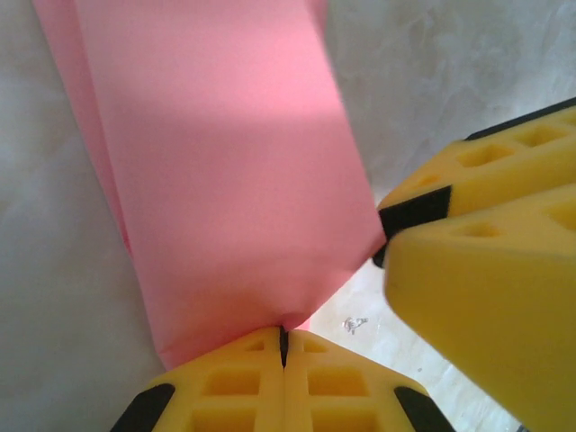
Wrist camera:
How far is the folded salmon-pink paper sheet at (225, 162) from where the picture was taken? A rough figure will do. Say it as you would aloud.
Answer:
eighty millimetres
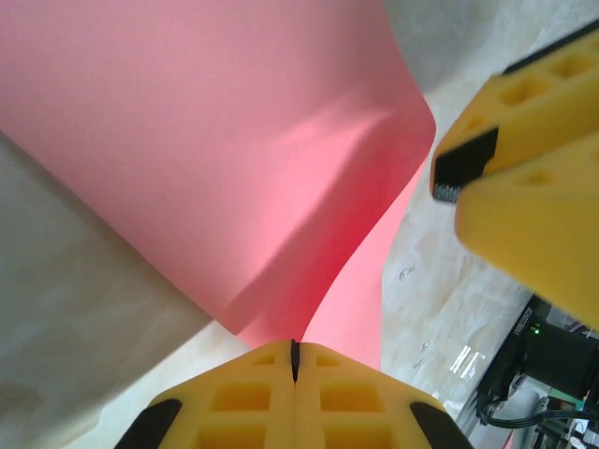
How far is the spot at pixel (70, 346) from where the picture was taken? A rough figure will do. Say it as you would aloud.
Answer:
seventy-seven millimetres
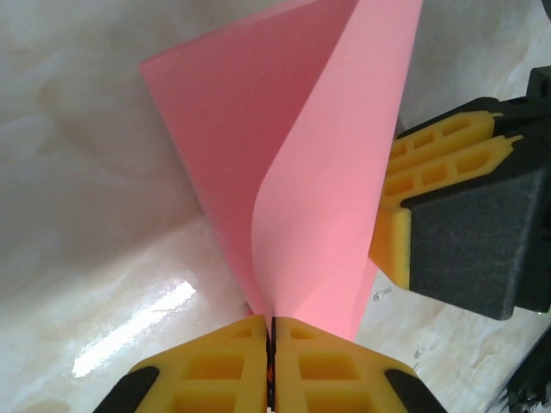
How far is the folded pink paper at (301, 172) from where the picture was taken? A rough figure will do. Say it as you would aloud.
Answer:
eighty-two millimetres
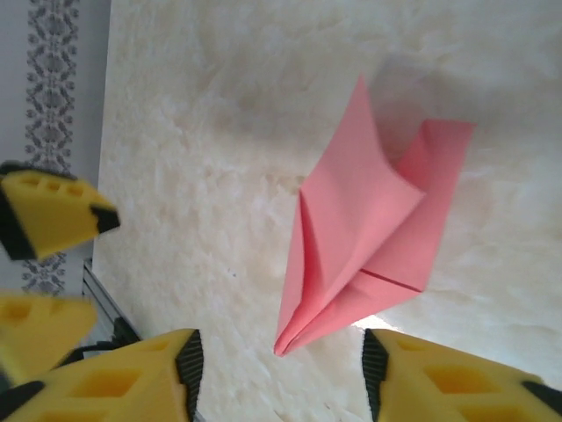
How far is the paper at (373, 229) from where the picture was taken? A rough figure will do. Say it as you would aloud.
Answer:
one hundred sixty-seven millimetres
